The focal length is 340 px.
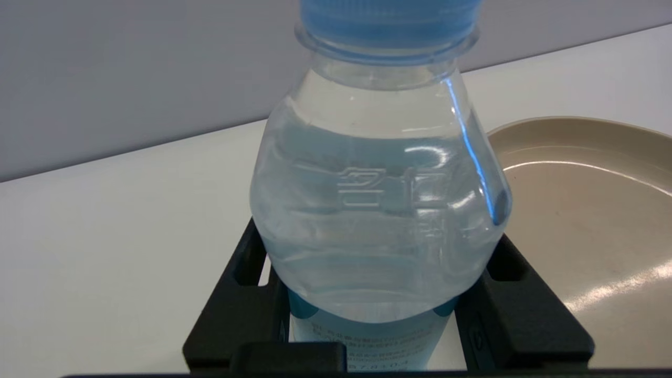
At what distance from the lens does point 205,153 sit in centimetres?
28.8

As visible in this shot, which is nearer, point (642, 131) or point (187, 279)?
point (187, 279)

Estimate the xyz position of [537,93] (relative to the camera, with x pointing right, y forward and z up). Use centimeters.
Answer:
(20.6, 35.1, 10.5)

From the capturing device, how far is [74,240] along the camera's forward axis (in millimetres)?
228

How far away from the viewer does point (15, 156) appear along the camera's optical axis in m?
0.255

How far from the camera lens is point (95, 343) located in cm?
18.4

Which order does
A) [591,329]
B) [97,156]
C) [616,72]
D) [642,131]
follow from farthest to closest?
1. [616,72]
2. [97,156]
3. [642,131]
4. [591,329]

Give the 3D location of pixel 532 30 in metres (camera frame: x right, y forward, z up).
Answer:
(0.209, 0.368, 0.179)

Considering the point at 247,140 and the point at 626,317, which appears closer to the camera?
the point at 626,317

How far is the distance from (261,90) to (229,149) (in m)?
0.058

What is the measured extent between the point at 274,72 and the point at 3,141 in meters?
0.203

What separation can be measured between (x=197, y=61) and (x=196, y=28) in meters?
0.025

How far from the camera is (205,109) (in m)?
0.286

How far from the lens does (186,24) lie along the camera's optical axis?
232mm

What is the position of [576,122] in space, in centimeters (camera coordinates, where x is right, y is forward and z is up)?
(18.3, 26.2, 5.5)

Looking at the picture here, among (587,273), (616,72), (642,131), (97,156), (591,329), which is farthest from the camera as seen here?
(616,72)

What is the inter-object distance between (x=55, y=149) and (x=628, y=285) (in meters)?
0.410

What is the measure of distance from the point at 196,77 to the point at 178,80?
0.50 inches

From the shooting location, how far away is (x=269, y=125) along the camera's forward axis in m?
0.301

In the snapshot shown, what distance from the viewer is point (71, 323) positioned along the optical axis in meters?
0.191

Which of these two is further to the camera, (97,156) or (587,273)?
(97,156)

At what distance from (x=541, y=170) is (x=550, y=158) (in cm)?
1.5

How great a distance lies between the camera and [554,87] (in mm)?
359
